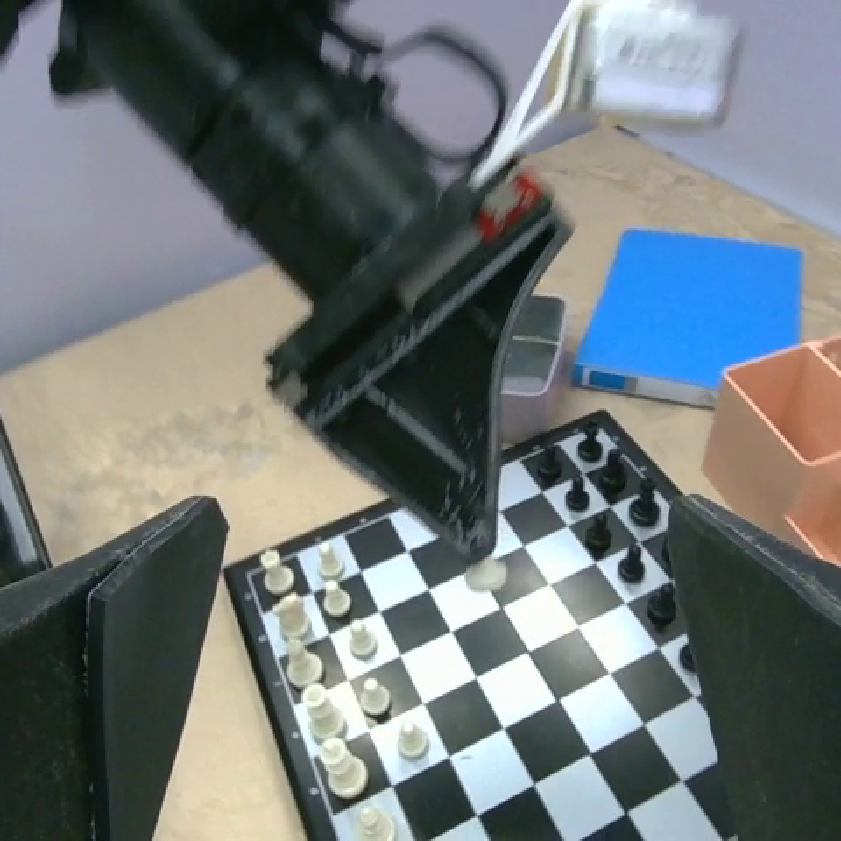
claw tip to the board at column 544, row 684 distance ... 28.7 centimeters
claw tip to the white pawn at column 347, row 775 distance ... 26.6 centimeters
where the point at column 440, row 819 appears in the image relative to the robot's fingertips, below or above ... below
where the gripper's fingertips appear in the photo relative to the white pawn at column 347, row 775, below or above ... above
